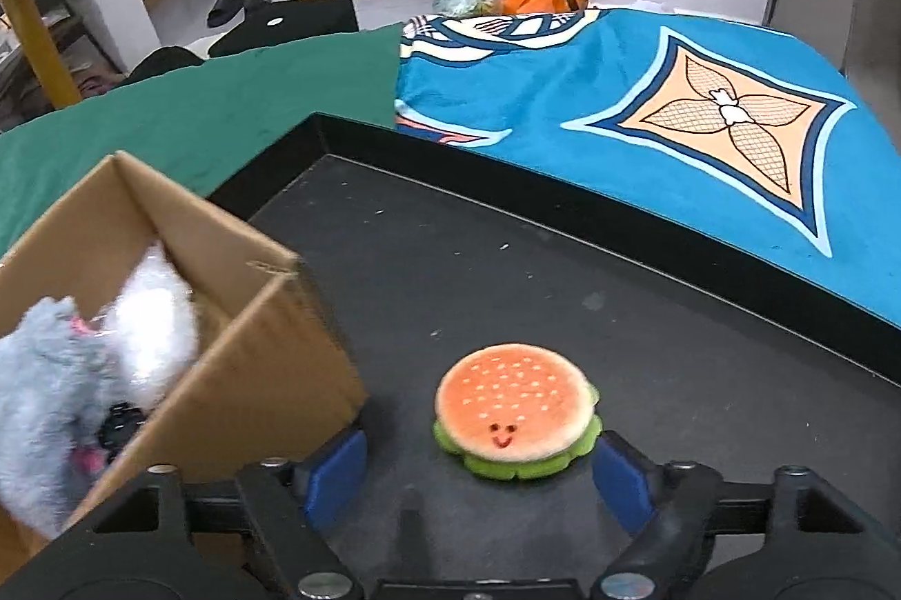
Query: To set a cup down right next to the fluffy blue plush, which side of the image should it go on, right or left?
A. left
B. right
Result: A
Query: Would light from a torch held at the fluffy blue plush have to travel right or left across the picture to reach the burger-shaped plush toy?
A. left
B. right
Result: B
